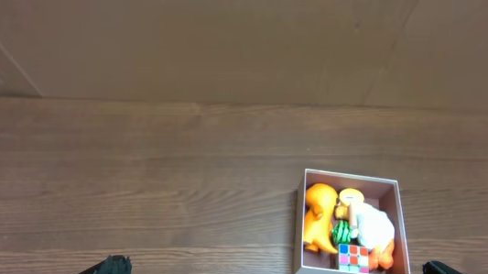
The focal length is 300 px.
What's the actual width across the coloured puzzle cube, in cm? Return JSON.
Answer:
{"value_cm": 5.9}
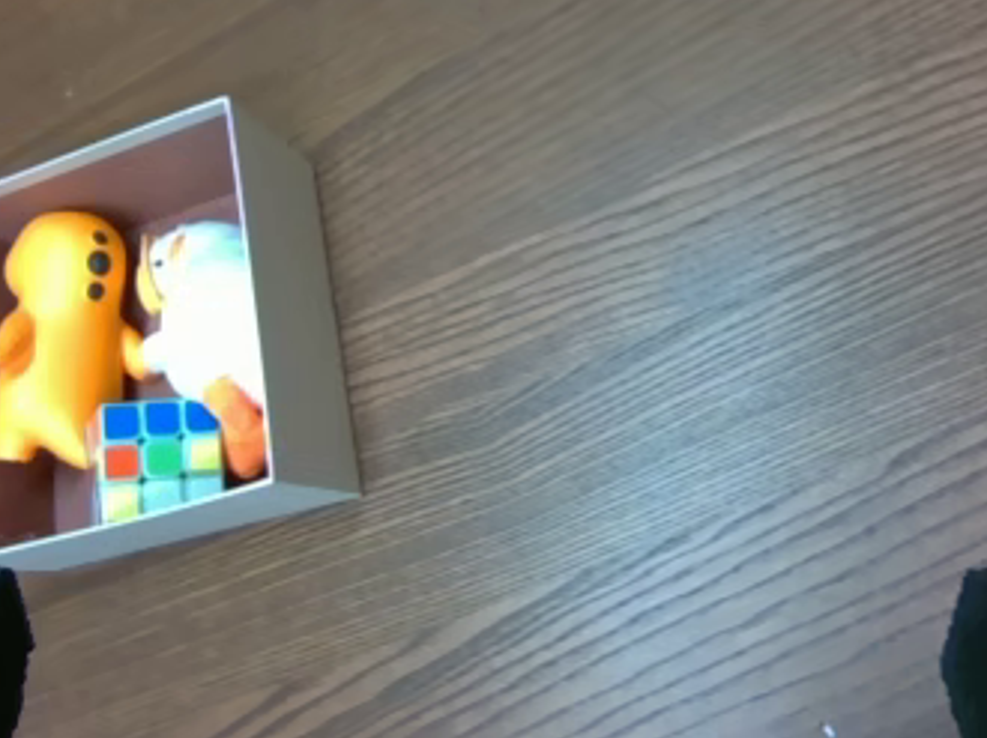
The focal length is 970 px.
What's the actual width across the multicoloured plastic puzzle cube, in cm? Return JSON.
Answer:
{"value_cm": 6.4}
